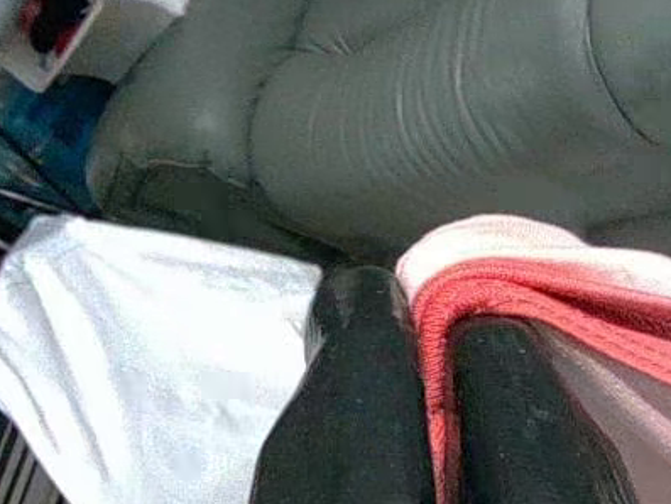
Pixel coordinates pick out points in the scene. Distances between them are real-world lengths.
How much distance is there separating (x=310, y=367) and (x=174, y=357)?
0.552 metres

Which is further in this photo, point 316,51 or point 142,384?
point 316,51

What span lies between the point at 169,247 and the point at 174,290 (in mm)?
60

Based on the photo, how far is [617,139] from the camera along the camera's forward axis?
68.5cm

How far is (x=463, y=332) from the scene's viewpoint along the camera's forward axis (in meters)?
0.075

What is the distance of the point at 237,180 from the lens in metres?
1.010

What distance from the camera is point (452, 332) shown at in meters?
0.077

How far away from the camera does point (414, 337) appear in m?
0.074

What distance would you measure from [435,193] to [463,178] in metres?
0.054

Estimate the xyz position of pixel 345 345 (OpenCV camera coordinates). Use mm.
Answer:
(1, 10, 71)

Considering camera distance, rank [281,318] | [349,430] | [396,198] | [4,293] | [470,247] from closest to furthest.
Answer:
[349,430], [470,247], [4,293], [281,318], [396,198]

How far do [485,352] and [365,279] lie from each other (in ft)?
0.056

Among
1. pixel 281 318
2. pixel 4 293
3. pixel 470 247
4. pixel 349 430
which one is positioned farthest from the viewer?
pixel 281 318

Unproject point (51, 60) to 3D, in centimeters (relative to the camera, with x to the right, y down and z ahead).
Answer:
(-47.8, -32.3, 117.6)

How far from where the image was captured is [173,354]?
60.3cm

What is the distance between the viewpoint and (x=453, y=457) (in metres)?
0.069

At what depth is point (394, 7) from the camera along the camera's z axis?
90.9 centimetres

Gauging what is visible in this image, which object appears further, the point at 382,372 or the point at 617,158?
the point at 617,158

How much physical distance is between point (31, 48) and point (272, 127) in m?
0.524

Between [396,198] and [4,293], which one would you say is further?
[396,198]

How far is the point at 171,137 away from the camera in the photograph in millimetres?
994

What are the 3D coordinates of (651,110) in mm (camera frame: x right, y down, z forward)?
(303, -135, 640)
